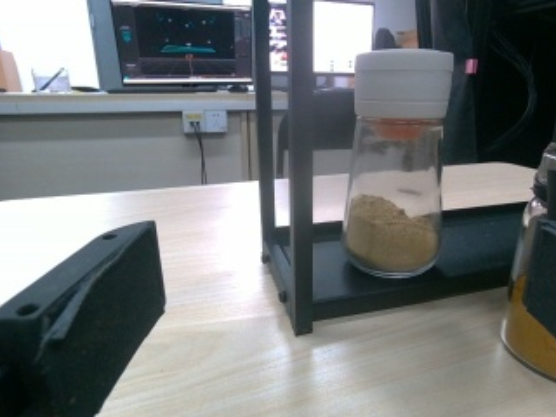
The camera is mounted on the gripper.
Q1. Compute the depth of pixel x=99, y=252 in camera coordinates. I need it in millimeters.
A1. 78 millimeters.

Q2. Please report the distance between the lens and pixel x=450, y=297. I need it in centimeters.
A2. 29.5 centimeters.

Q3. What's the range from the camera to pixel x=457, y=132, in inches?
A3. 60.1 inches.

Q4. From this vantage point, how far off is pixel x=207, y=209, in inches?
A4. 21.5 inches.

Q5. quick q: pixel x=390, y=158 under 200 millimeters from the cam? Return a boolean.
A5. False

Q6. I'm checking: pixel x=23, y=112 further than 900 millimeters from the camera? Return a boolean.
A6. True

